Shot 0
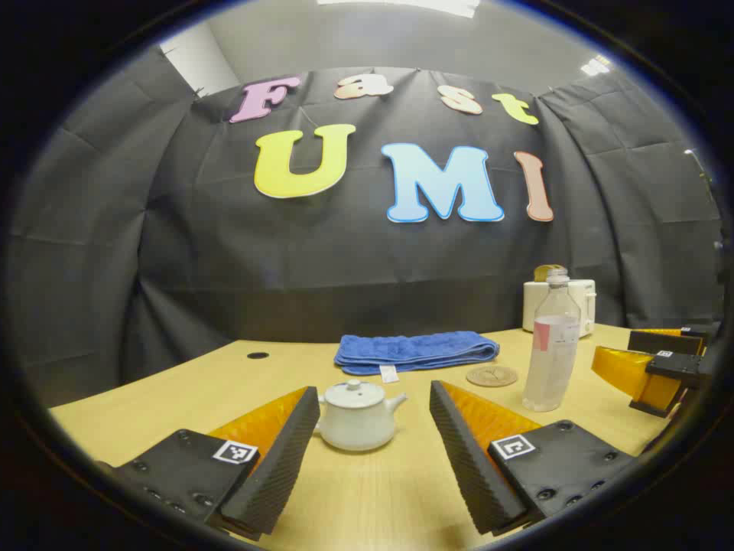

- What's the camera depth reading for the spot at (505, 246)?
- About 702 mm.
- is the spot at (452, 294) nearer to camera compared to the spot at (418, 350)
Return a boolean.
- False
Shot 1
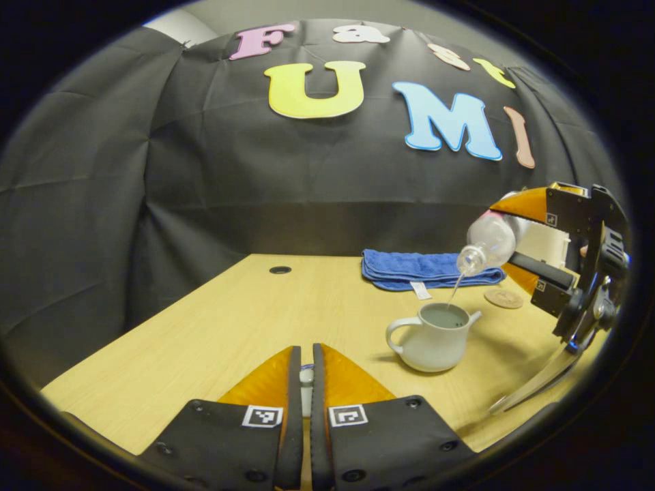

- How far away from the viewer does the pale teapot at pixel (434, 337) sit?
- About 185 mm.
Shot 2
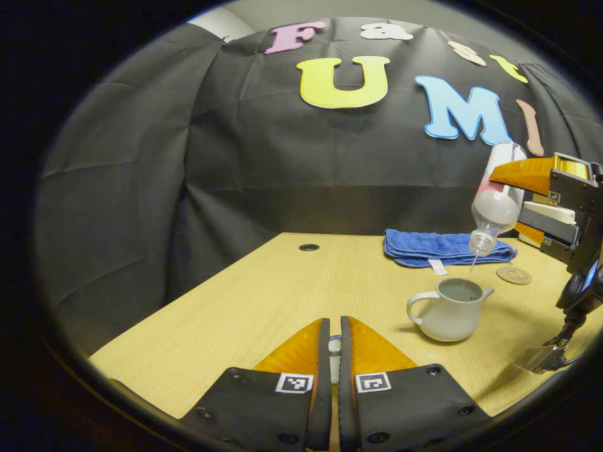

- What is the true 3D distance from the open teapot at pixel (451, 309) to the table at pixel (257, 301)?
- About 278 mm.
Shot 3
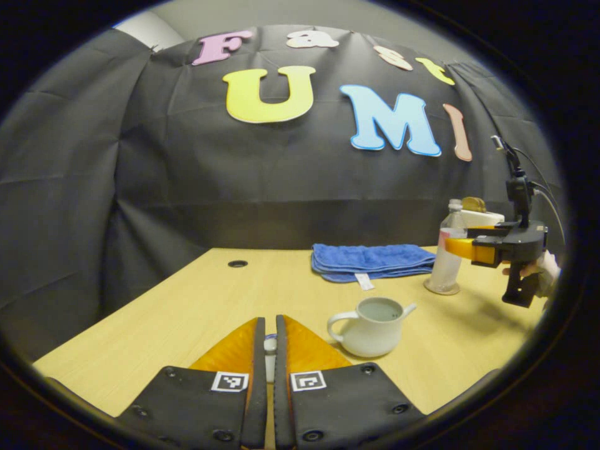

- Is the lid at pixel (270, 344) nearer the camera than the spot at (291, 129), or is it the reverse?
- The lid at pixel (270, 344).
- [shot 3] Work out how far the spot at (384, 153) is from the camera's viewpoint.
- About 633 mm.
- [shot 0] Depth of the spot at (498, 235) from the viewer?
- About 703 mm.
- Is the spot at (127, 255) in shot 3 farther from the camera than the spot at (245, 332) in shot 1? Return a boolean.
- True
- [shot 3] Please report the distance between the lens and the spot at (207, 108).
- About 557 mm.
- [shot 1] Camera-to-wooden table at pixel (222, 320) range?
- About 295 mm.
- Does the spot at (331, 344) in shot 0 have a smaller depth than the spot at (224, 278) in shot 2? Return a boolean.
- False
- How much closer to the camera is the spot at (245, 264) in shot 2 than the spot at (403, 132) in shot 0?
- 263 mm.
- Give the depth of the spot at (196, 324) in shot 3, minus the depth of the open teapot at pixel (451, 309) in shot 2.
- 94 mm.
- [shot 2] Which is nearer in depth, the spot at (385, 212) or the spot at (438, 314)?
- The spot at (438, 314).
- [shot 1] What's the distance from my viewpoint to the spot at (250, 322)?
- About 302 mm.
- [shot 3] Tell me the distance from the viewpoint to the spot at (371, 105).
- About 601 mm.
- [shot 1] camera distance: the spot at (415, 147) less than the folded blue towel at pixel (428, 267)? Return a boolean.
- False
